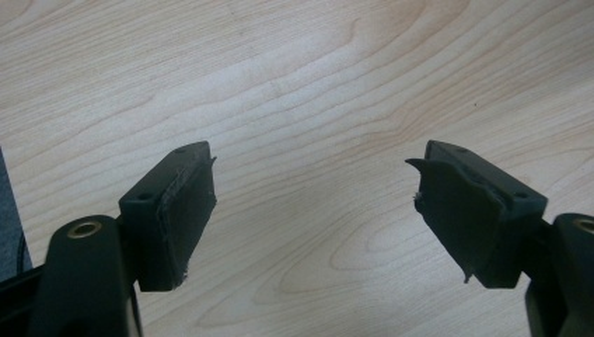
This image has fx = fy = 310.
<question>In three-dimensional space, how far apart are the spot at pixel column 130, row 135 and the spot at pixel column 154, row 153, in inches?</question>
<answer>~0.7in</answer>
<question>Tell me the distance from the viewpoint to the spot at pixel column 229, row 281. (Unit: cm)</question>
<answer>~16.2cm</answer>
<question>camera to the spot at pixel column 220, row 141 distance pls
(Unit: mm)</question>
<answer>~176mm</answer>
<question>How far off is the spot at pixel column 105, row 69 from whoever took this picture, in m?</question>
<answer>~0.183m</answer>
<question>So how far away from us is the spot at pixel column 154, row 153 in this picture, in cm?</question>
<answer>~17.4cm</answer>
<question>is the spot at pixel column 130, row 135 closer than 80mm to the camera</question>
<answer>no</answer>
